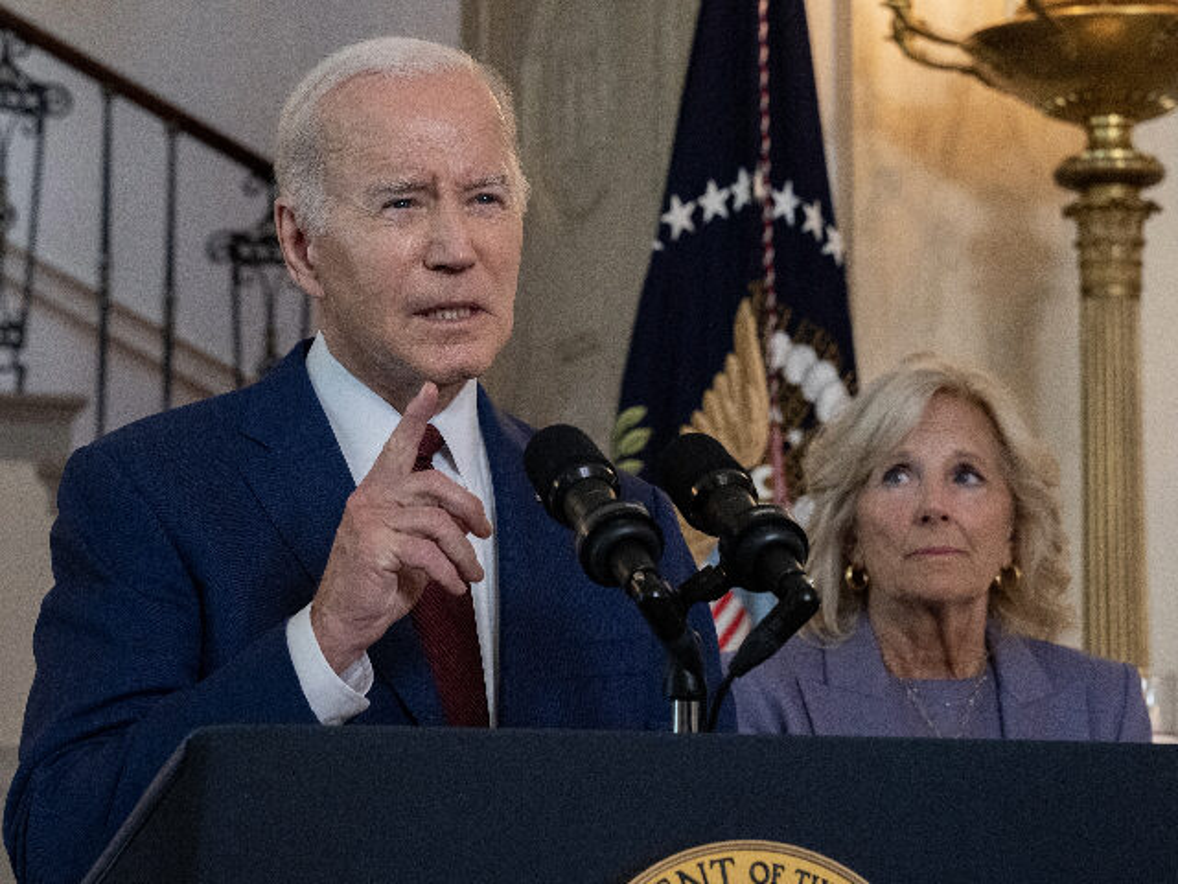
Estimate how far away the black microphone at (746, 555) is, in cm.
292.6
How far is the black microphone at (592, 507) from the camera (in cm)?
293.5
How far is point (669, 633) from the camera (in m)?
2.92
